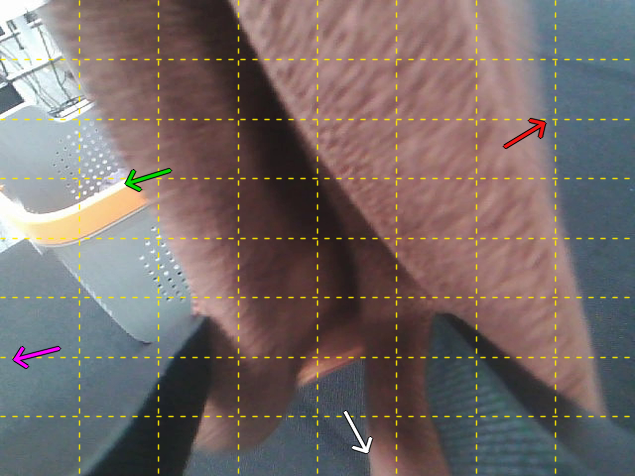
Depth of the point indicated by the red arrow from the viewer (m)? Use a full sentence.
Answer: From the lens, the point indicated by the red arrow is about 0.665 metres away.
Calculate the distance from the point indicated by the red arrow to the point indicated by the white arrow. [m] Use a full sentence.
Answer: The vector from the point indicated by the red arrow to the point indicated by the white arrow has a length of 0.487 metres.
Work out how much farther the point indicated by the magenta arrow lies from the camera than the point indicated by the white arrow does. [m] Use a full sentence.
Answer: How much farther the point indicated by the magenta arrow is than the point indicated by the white arrow from the camera: 0.152 metres.
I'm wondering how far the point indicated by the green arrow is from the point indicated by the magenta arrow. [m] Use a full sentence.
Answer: A straight line from the point indicated by the magenta arrow to the point indicated by the green arrow would be 0.303 metres long.
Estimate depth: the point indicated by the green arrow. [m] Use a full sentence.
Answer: Along the camera's viewing axis, the point indicated by the green arrow is 0.392 metres out.
